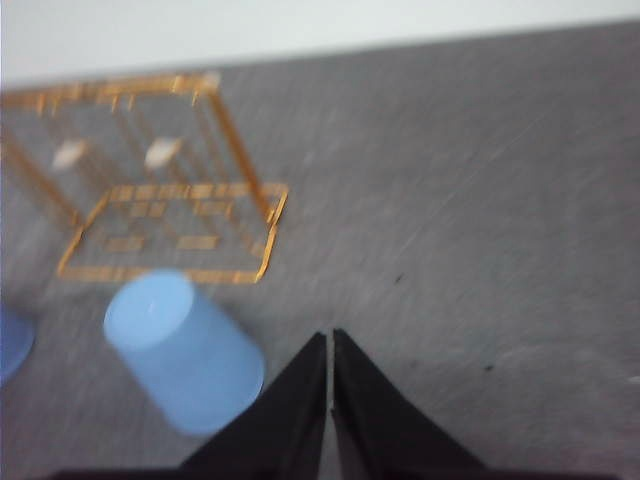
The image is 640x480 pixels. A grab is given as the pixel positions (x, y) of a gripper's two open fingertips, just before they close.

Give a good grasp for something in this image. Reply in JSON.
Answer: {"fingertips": [[118, 387], [228, 297]]}

